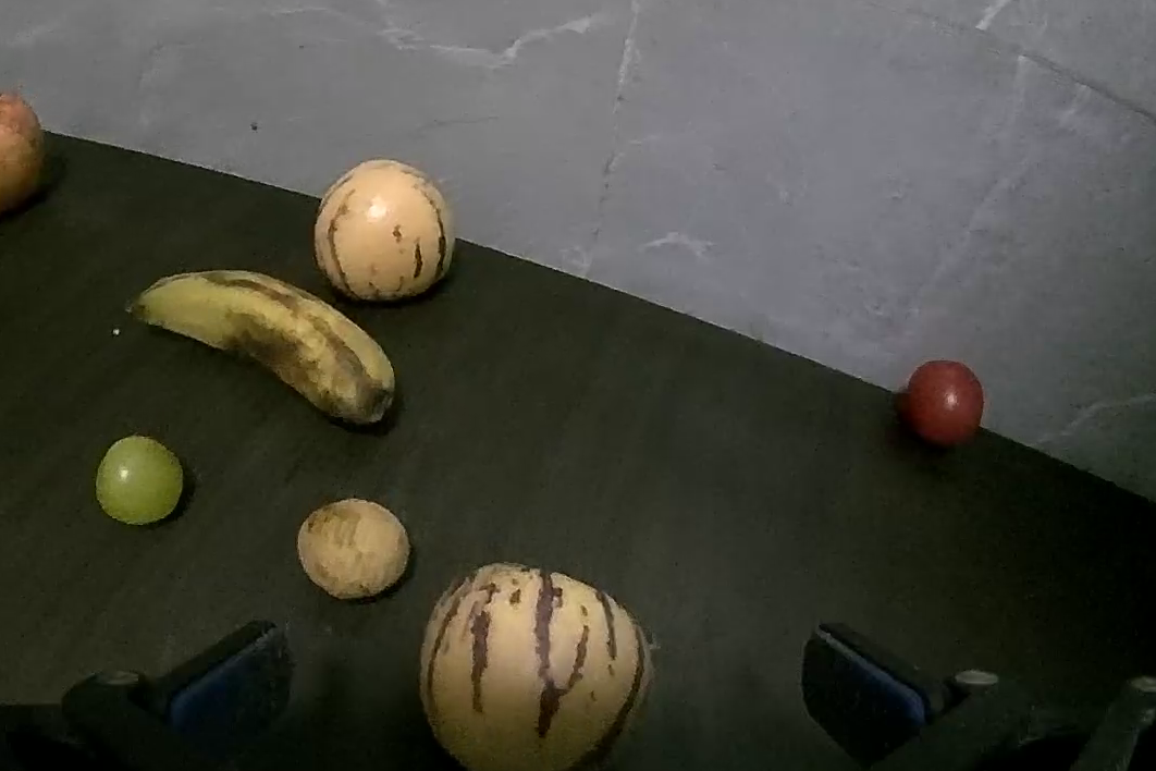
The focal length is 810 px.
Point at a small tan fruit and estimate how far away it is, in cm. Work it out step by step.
Pixel: (353, 548)
Edges: (306, 573), (403, 525)
Apparent size = sqrt((403 - 306)^2 + (573 - 525)^2) = 108 px
Real size: about 2.9 cm
Depth = focal length * real size / apparent size = 810 * 2.9 / 108 = 21.8 cm
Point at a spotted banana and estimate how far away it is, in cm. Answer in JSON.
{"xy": [279, 342], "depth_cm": 24.7}
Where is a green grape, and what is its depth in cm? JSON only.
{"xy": [137, 480], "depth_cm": 21.0}
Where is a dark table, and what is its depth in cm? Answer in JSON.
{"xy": [648, 442], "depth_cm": 27.0}
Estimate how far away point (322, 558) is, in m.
0.20
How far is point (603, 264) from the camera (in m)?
0.33
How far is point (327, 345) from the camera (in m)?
0.24
